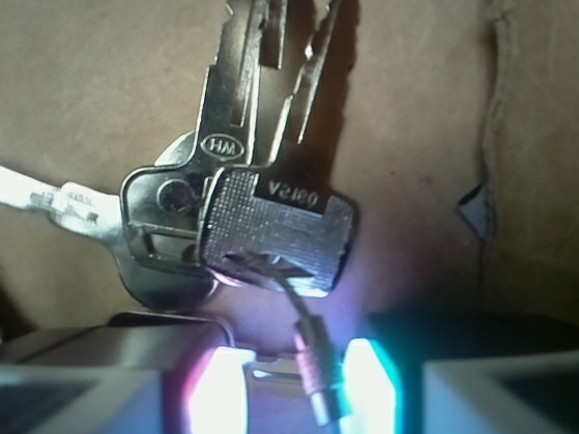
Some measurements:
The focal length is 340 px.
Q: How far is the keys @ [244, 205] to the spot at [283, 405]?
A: 3.9 centimetres
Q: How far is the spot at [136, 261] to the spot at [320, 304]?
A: 3.4 centimetres
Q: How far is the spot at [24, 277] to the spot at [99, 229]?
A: 2.1 centimetres
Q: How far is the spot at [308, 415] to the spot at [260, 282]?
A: 2.9 centimetres
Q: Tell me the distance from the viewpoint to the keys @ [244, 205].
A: 5.7 centimetres
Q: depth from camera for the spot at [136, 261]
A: 6.0 centimetres
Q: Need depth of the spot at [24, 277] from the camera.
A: 6.3 centimetres
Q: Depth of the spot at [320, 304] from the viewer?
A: 6.1 centimetres
